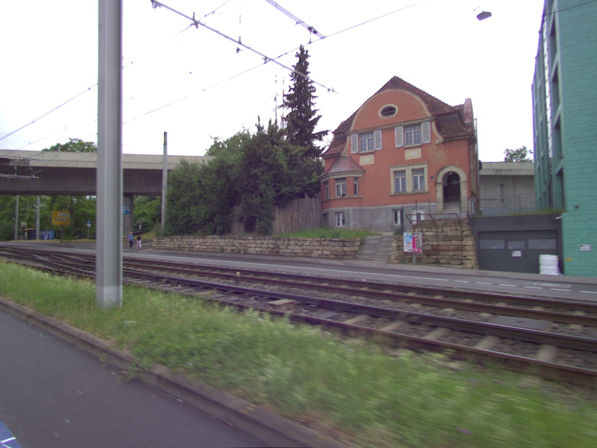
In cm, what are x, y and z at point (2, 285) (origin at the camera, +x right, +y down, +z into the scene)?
(-682, 137, 815)

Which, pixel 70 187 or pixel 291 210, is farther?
pixel 70 187

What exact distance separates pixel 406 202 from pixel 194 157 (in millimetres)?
26673

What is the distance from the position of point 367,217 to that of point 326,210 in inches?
136

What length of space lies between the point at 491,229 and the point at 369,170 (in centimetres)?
990

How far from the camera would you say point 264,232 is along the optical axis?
2791 cm

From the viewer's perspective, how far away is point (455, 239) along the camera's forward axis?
22.0 m

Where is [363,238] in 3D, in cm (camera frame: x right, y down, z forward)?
(416, 93, 2443)

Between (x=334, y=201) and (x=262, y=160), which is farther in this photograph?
(x=334, y=201)

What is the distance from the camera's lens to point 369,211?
29.0 metres

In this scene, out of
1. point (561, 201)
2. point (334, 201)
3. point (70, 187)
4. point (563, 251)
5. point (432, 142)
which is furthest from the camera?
point (70, 187)

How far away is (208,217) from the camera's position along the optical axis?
31.9m

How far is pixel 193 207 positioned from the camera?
33860mm

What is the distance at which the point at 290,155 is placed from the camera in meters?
27.9

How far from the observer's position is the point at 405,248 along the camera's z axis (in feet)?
72.7

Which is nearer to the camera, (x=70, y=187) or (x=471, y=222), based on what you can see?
(x=471, y=222)

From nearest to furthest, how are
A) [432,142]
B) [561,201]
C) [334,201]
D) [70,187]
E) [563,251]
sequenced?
[563,251] < [561,201] < [432,142] < [334,201] < [70,187]

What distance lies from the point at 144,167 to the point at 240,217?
19.5 m

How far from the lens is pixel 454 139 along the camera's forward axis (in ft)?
86.8

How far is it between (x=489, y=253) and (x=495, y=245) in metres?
0.54

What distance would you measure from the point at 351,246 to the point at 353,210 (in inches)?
267

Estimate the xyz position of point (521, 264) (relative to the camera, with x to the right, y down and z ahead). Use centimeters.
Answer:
(1239, 218, 2171)

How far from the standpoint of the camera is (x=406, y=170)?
1101 inches
